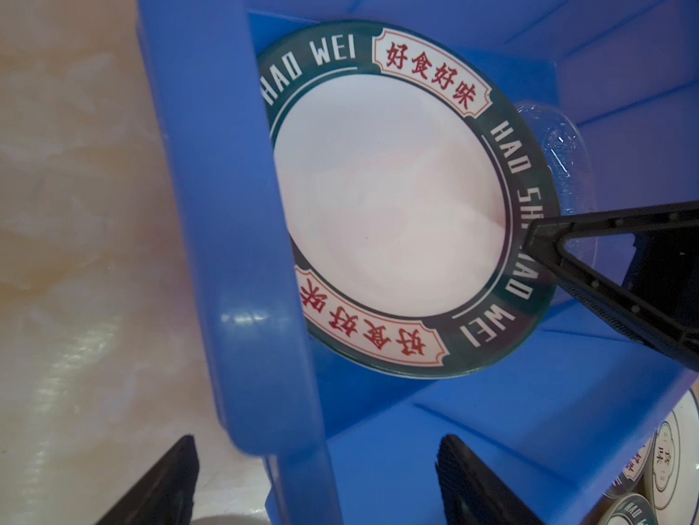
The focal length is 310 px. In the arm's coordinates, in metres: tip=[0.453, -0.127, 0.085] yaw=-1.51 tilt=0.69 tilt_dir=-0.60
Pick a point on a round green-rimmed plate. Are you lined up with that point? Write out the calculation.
Round green-rimmed plate: pixel (417, 186)
Spot straight below the gripper: (253, 389)
Offset right in the image ≈ 0.082 m
Offset up in the image ≈ 0.100 m
Image right, in the arm's axes = (cos(yaw), sin(yaw)) = (cos(-1.51), sin(-1.51)) = (0.061, -0.998)
Image up, in the arm's axes = (-sin(yaw), cos(yaw)) = (0.998, 0.061)
Move = offset right × image right + offset up × image up = 0.082 × (0.061, -0.998) + 0.100 × (0.998, 0.061) = (0.105, -0.076) m
Goal = tip + move = (0.453, -0.127) + (0.105, -0.076) = (0.558, -0.203) m
Distance to move = √(0.105² + (-0.076)²) = 0.130 m
Lined up (within 0.02 m)? 0.130 ≥ 0.02, so no
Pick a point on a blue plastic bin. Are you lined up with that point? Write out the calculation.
Blue plastic bin: pixel (559, 411)
Spot straight below the gripper: (253, 389)
Offset right in the image ≈ 0.135 m
Offset up in the image ≈ -0.010 m
Image right, in the arm's axes = (cos(yaw), sin(yaw)) = (cos(-1.51), sin(-1.51)) = (0.061, -0.998)
Image up, in the arm's axes = (-sin(yaw), cos(yaw)) = (0.998, 0.061)
Move = offset right × image right + offset up × image up = 0.135 × (0.061, -0.998) + (-0.010) × (0.998, 0.061) = (-0.002, -0.135) m
Goal = tip + move = (0.453, -0.127) + (-0.002, -0.135) = (0.451, -0.262) m
Distance to move = √((-0.002)² + (-0.135)²) = 0.135 m
Lined up (within 0.02 m)? 0.135 ≥ 0.02, so no
